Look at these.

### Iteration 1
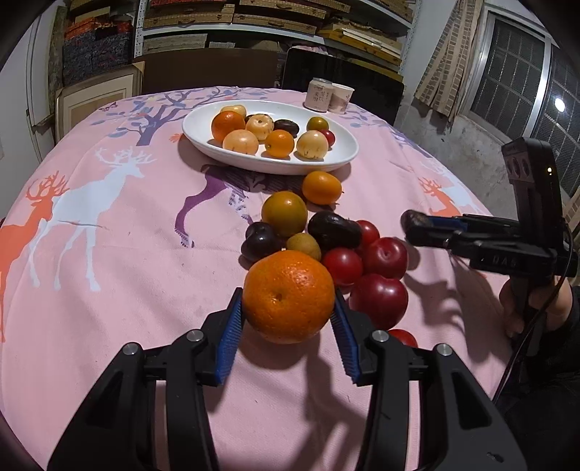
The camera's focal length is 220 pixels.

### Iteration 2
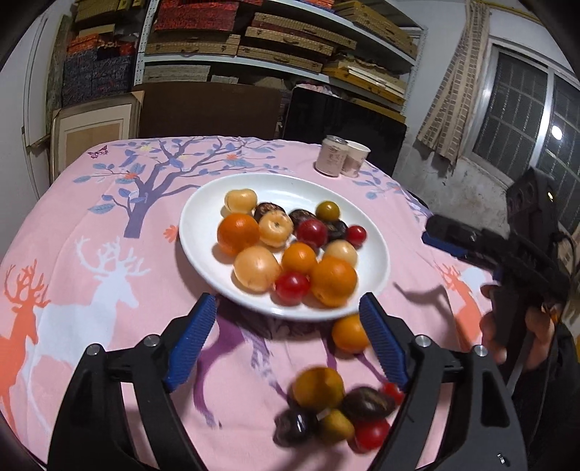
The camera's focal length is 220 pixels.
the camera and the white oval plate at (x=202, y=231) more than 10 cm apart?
yep
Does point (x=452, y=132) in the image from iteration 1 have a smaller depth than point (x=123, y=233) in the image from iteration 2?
nope
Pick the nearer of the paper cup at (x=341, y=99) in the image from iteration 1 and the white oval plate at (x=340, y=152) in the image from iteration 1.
the white oval plate
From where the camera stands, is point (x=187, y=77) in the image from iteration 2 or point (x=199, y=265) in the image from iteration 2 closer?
point (x=199, y=265) in the image from iteration 2
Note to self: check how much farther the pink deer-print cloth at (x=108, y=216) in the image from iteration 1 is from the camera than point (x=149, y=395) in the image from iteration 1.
11 cm
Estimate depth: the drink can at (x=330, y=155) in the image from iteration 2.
49 cm
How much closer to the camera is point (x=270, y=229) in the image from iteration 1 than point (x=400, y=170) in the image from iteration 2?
150 cm
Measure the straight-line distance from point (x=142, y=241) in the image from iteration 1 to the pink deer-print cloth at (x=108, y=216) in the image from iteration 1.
6 cm
